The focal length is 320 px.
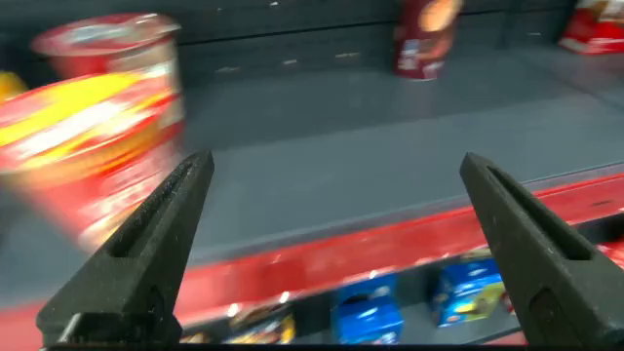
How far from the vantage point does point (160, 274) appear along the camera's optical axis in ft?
0.260

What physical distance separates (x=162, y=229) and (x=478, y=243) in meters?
0.276

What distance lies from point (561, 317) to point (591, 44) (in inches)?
24.44

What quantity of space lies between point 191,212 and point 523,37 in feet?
1.981

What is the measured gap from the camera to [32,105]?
19.3 cm

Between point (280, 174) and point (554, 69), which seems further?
point (554, 69)

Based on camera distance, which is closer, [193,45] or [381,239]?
[381,239]

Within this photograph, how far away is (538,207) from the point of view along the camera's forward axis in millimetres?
90

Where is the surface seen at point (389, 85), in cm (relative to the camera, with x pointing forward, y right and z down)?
(42.0, 10.5, -12.8)

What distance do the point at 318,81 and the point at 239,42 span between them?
11.6 centimetres

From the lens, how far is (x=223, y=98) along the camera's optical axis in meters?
0.396

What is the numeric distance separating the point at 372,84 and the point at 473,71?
15.5cm

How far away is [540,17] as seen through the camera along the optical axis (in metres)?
0.487

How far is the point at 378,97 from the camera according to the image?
0.394 m

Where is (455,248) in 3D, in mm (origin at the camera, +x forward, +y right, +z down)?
(279, 128, 58)

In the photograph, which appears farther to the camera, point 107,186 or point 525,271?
point 107,186

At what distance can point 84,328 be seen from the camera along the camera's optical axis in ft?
0.199

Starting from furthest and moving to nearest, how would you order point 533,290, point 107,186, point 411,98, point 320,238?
1. point 411,98
2. point 320,238
3. point 107,186
4. point 533,290

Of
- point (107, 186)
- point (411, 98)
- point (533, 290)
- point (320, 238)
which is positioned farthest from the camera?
point (411, 98)

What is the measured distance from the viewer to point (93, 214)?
0.195m

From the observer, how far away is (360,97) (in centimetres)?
39.4

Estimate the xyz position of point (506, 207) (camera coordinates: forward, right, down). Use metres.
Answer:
(0.093, 0.058, 0.007)

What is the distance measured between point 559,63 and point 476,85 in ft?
0.572
